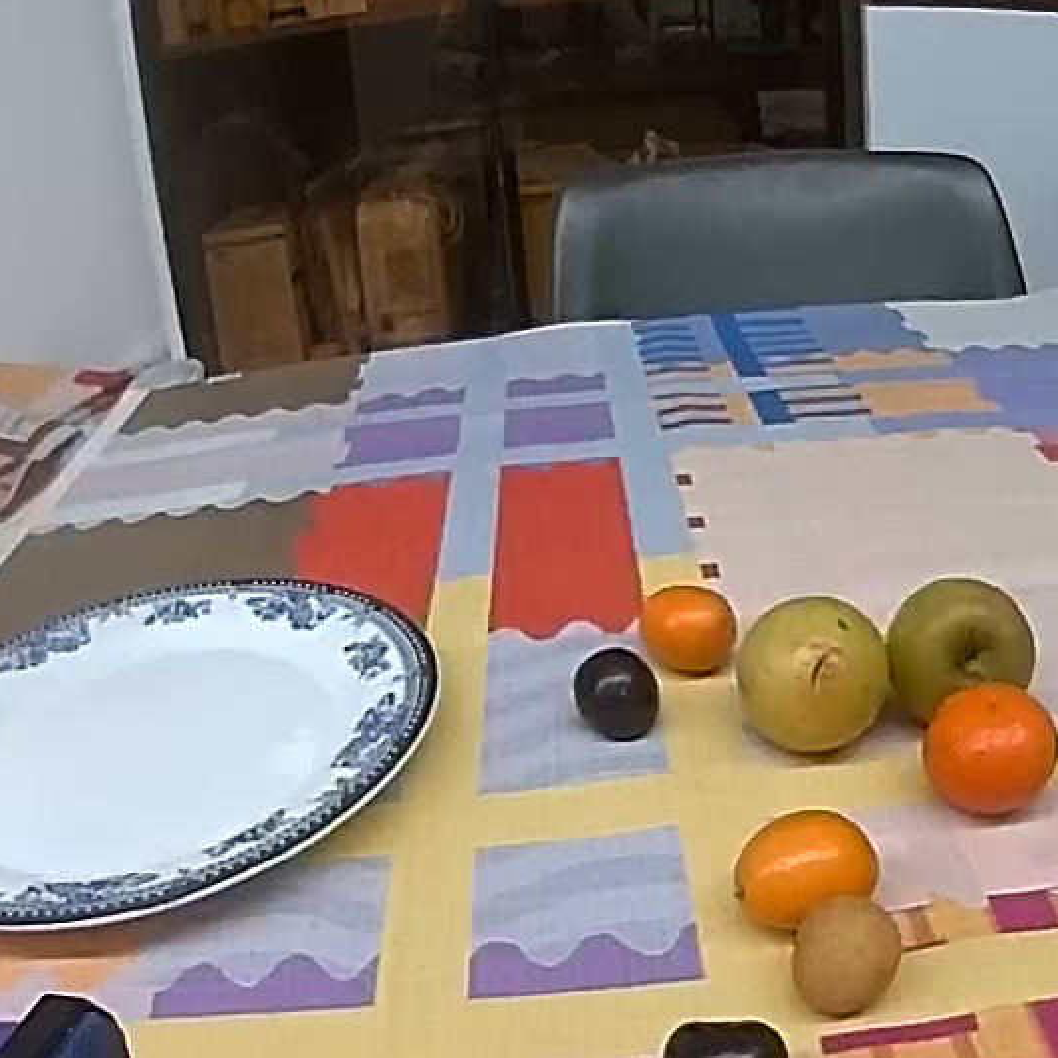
After flipping this image so top swaps with bottom, is the small orange seen at (983, 741) on the right or left?
Answer:
Right.
Does the green apple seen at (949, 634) come after or before the image centre in a right-to-left scan?
Answer:
Before.
